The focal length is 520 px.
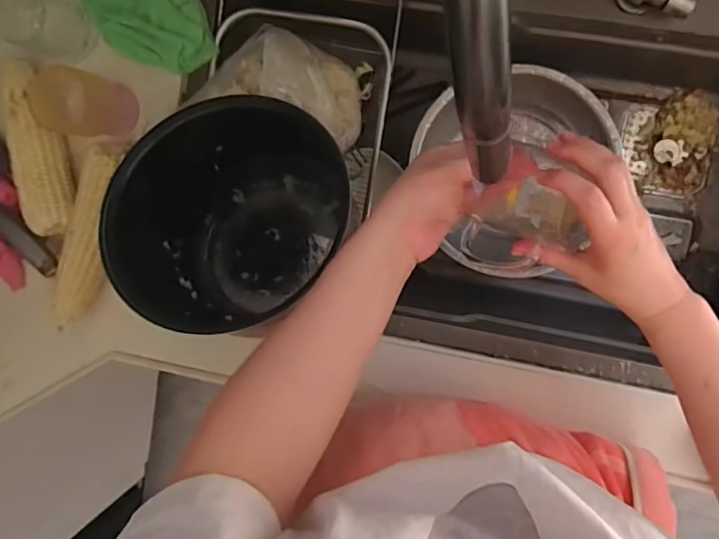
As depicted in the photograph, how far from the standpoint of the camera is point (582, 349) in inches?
22.12

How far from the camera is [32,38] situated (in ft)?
1.936

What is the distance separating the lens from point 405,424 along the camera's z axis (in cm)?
46.5

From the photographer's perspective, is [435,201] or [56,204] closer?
[435,201]

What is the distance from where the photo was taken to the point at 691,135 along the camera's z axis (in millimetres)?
656

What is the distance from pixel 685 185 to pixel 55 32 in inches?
32.08

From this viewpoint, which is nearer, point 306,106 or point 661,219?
point 306,106

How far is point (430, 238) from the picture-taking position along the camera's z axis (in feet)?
1.391

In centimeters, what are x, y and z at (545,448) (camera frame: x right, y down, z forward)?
(15.8, 14.7, 43.2)

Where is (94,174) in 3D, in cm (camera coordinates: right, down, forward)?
(-27.7, -10.6, 59.2)

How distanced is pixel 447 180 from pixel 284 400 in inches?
7.89

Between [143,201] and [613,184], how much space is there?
44.7cm

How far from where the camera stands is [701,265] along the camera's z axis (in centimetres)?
66.3

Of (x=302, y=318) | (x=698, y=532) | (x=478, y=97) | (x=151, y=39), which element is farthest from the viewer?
(x=151, y=39)

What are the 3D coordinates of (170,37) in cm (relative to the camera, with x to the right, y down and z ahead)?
(-20.4, -26.0, 58.4)

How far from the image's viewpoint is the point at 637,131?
0.681 m

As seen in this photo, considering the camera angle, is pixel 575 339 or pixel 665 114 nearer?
pixel 575 339

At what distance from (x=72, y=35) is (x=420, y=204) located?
0.478 metres

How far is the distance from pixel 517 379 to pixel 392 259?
0.858 feet

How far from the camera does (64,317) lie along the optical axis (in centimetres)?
65.5

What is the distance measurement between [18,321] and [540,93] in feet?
2.367

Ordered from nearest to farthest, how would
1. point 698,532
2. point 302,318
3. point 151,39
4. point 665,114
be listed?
point 302,318
point 698,532
point 151,39
point 665,114

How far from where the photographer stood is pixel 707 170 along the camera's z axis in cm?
66.2
